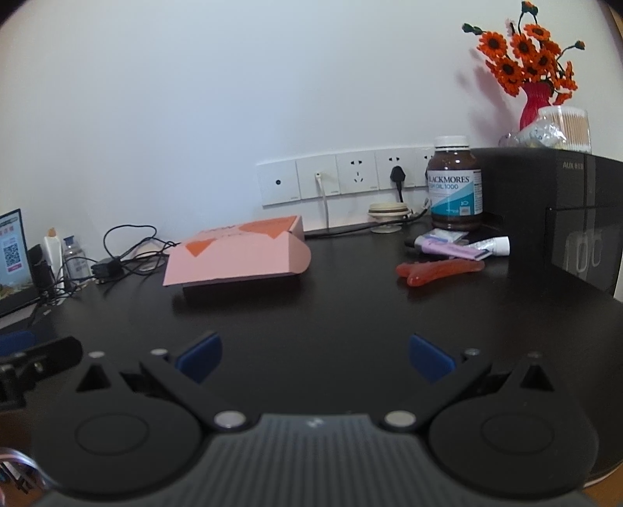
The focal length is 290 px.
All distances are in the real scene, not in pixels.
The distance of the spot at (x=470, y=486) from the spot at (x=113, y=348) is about 31.9 cm.
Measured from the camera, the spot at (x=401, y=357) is 18.9 cm away.
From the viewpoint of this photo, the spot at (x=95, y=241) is 62.0 cm away.
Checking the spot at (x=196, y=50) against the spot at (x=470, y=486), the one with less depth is the spot at (x=470, y=486).
